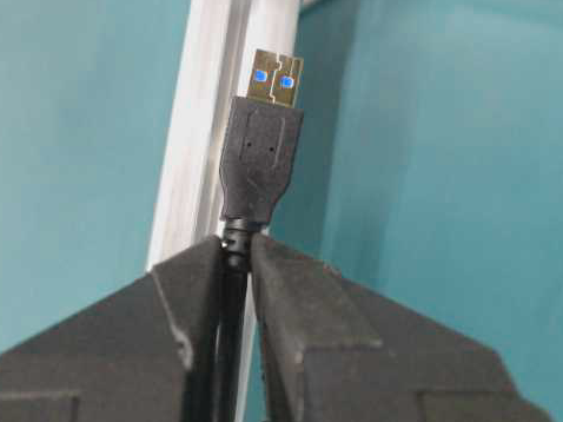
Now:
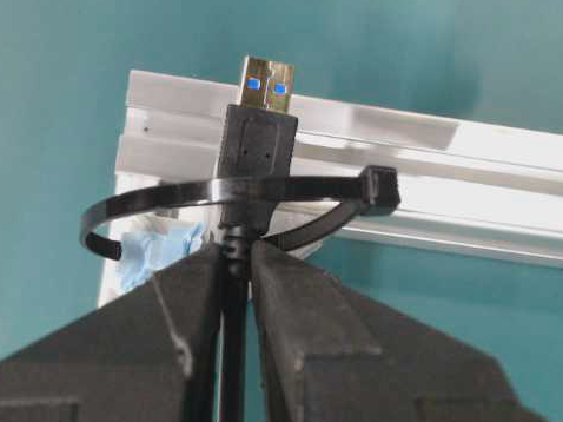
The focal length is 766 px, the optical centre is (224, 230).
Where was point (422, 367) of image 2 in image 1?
on the gripper
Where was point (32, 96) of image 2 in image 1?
out of view
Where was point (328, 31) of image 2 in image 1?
out of view
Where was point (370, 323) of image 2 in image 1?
on the gripper
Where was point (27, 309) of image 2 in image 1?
out of view
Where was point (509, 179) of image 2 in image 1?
out of view
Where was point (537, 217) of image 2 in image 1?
out of view
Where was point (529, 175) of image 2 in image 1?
out of view
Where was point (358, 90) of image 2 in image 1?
out of view
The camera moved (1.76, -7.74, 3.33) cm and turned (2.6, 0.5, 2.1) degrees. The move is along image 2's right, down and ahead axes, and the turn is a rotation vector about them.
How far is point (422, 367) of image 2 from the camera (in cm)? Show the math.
Match in image 1: it moves with the camera, so can't triangulate
Depth ≈ 8.2 cm
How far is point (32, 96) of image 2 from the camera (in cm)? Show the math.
Match in image 1: out of view, so can't triangulate
Depth ≈ 21.3 cm
